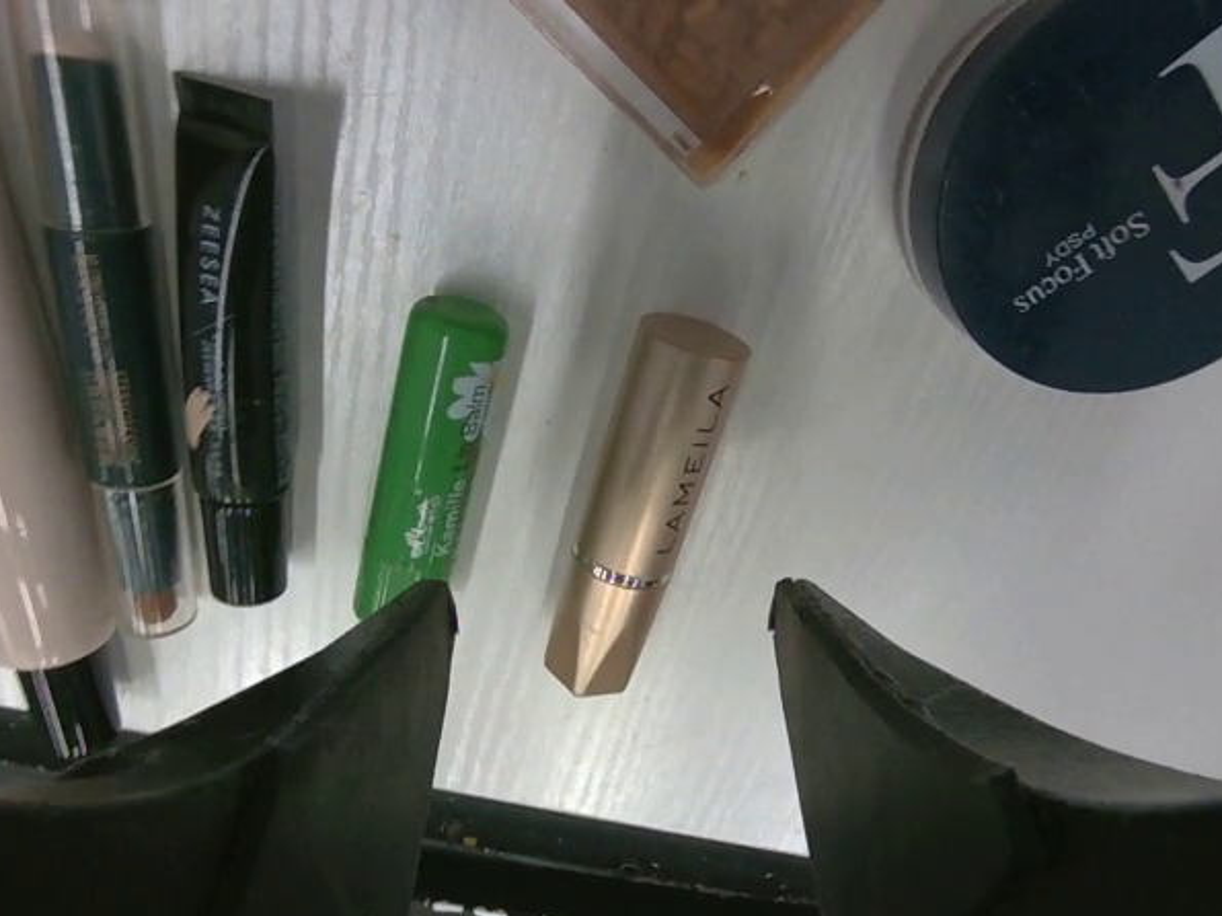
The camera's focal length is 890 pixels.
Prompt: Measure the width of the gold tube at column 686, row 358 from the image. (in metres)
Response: 0.02 m

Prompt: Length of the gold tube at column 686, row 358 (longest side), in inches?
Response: 3 in

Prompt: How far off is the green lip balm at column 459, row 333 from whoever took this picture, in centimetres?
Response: 15 cm

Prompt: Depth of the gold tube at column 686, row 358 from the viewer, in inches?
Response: 6 in

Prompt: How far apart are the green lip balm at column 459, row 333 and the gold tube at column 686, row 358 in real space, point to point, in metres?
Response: 0.04 m

